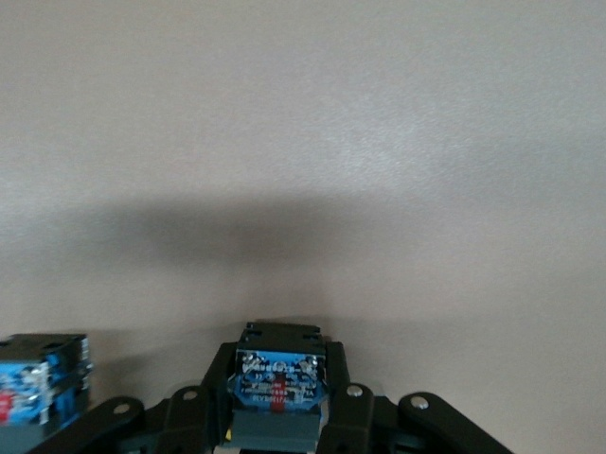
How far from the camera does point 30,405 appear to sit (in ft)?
0.455

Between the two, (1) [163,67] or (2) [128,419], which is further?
(1) [163,67]

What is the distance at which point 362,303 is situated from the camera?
0.539ft

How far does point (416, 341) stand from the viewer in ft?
0.547

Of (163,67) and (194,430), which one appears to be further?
(163,67)

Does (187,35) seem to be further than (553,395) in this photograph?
No

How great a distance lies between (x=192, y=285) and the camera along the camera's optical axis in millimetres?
162

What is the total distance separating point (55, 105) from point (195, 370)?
13.0 centimetres

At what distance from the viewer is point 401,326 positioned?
0.544ft

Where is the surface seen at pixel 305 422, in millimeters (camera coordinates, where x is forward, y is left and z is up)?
(132, 0, -70)

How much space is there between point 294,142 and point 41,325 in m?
0.140

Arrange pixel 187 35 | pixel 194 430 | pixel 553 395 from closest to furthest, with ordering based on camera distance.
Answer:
1. pixel 194 430
2. pixel 187 35
3. pixel 553 395

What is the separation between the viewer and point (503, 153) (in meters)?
0.158

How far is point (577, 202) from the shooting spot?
0.161 metres

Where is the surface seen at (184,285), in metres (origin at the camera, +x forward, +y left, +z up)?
(0.162, 0.054, -0.025)

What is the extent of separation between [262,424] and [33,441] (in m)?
0.090

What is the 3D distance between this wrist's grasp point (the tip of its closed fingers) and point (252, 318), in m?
0.023

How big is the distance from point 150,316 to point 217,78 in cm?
10.8

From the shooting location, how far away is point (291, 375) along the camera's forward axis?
0.134 meters

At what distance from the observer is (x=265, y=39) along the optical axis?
151 millimetres

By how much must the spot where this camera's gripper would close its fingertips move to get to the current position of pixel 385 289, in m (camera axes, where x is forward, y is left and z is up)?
(0.000, -0.047, 0.032)

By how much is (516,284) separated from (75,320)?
20.0 centimetres

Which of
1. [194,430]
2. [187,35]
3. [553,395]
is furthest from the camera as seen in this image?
[553,395]

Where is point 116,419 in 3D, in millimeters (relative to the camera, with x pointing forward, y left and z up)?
(103, 53, -54)

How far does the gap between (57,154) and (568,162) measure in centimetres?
22.1

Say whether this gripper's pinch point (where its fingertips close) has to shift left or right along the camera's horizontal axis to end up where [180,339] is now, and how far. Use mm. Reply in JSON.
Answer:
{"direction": "left", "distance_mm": 46}

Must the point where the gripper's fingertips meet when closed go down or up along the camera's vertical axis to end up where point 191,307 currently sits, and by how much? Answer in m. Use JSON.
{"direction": "up", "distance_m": 0.024}
